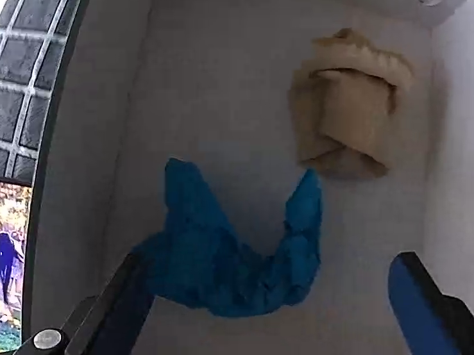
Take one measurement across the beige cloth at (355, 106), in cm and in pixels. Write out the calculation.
Physical span ~ 6.0 cm
Endpoints: (291, 88), (392, 117)
Apparent span = sqrt((392 - 291)**2 + (117 - 88)**2) = 105 px
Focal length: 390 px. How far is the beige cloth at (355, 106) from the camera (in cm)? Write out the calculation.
Depth = focal length * physical span / apparent span = 390 * 6.0 / 105 = 22.3 cm
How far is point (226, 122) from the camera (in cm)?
23.1
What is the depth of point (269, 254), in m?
0.22
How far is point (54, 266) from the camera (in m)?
0.14
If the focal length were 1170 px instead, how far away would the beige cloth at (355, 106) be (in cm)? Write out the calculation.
Depth = focal length * physical span / apparent span = 1170 * 6.0 / 105 = 66.9 cm
